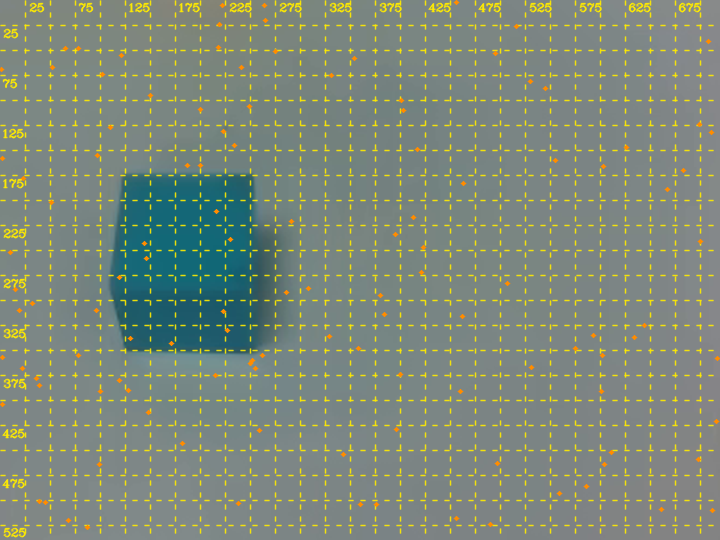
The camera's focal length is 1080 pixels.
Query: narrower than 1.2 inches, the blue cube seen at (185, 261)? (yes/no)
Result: No
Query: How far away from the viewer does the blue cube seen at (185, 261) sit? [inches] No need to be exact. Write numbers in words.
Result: Fourteen inches
